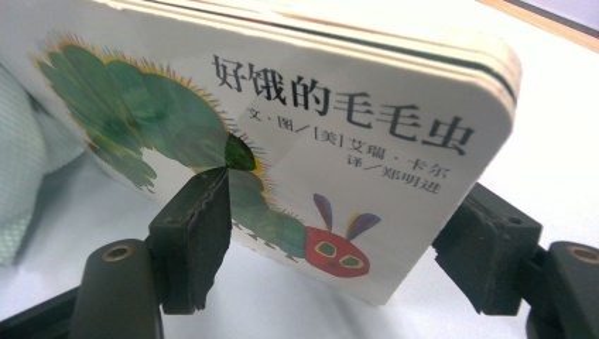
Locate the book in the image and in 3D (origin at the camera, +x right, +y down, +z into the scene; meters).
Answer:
(339,120), at (0.009, -0.010, 0.065)

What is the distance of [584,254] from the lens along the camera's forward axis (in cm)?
6.0

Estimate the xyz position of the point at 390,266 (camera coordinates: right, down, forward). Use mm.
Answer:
(32, 34, 106)

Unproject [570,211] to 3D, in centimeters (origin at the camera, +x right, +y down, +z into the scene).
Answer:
(14.7, 2.3, 16.5)

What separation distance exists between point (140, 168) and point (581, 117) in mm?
276

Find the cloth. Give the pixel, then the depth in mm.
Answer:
(21, 163), 151 mm

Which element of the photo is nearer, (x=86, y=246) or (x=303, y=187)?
(x=303, y=187)

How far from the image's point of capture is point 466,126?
0.053 meters

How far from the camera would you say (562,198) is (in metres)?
0.170

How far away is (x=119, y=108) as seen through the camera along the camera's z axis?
101 mm

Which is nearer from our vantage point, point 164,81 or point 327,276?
point 164,81

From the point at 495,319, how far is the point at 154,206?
187 millimetres

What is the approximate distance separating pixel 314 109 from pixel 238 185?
40 millimetres

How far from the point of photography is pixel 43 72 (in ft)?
0.408

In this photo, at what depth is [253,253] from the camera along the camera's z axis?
163mm

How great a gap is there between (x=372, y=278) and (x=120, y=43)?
113 millimetres

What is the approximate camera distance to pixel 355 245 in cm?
9.0

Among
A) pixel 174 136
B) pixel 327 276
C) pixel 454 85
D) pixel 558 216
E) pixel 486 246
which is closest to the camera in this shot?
pixel 454 85

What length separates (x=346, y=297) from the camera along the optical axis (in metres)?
0.146
